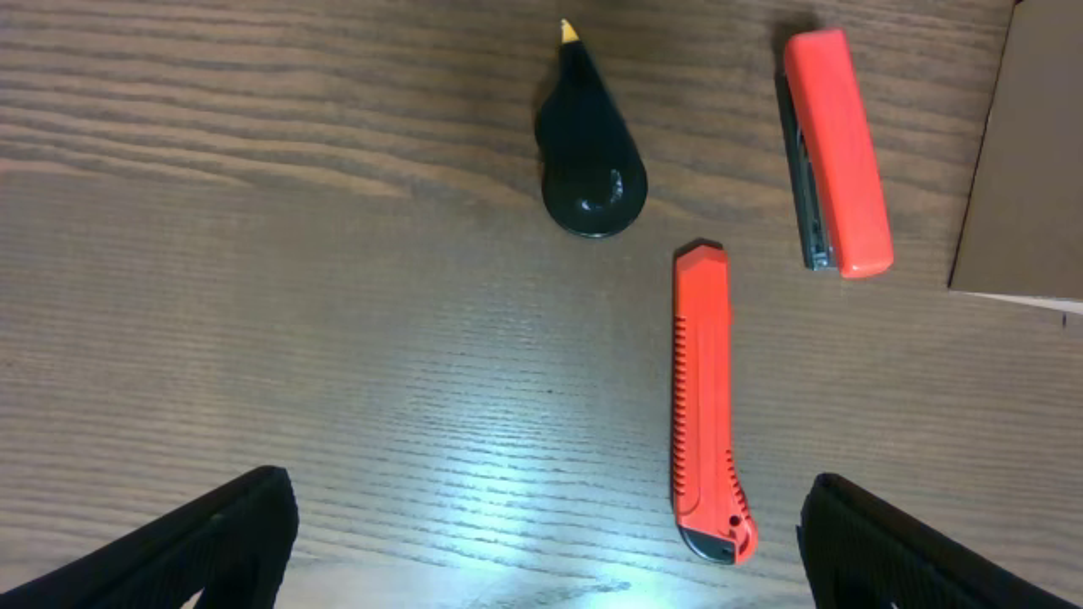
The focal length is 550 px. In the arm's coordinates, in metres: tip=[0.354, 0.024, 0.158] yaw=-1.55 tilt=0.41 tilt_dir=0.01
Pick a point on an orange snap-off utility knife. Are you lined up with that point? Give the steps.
Orange snap-off utility knife: pixel (716, 523)
Going straight down, the gripper lands at: (542, 357)
Error right in the picture: about 0.081 m
Error up in the picture: about -0.075 m
Picture right, in the arm's axes = (cos(yaw), sin(yaw)) = (cos(-1.55), sin(-1.55)) = (0.021, -1.000)
Picture up, in the arm's axes = (-sin(yaw), cos(yaw)) = (1.000, 0.021)
Move = error right * picture right + error up * picture up = 0.081 * (0.021, -1.000) + (-0.075) * (1.000, 0.021) = (-0.073, -0.083) m
Target = tip + move = (0.354, 0.024) + (-0.073, -0.083) = (0.281, -0.059) m
Length of the move = sqrt((-0.073)^2 + (-0.083)^2) = 0.111 m
Lined up (within 0.02 m)? 0.111 >= 0.02, so no
